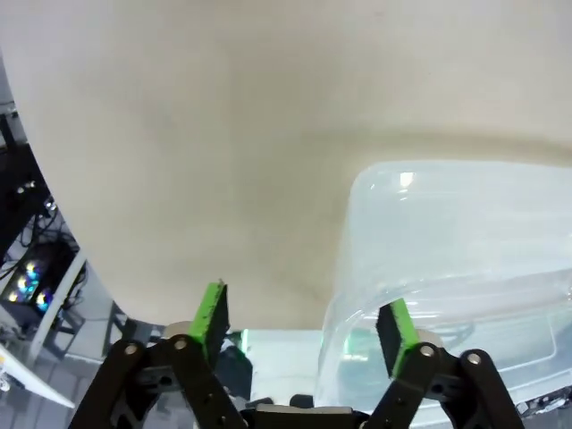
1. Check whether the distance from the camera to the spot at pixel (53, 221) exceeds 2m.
no
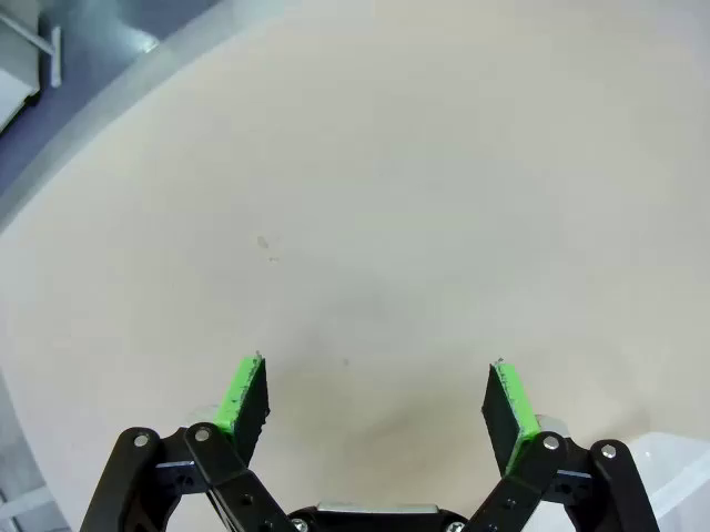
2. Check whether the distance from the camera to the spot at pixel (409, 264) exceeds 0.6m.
no
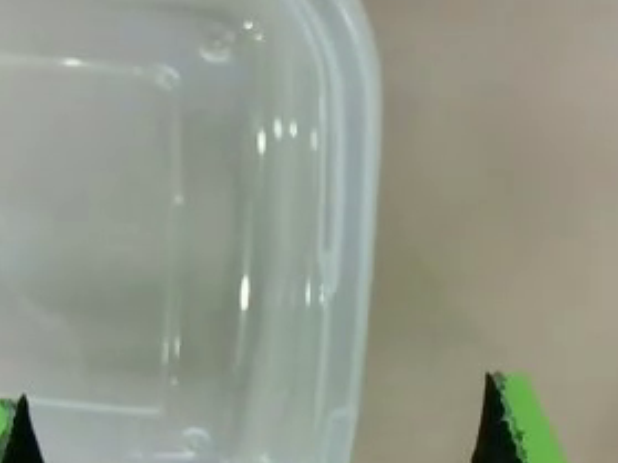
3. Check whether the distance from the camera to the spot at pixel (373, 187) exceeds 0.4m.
no
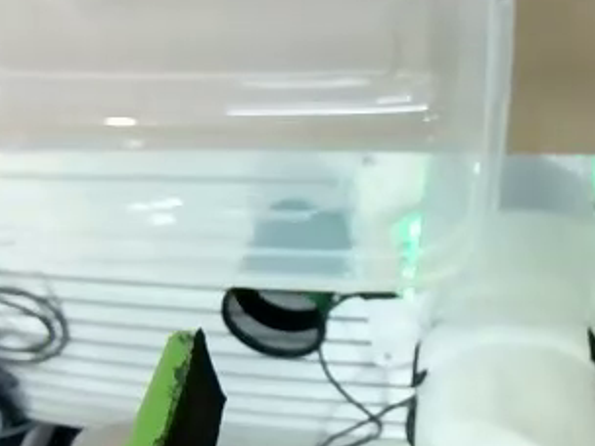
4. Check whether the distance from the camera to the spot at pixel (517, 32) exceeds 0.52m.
no
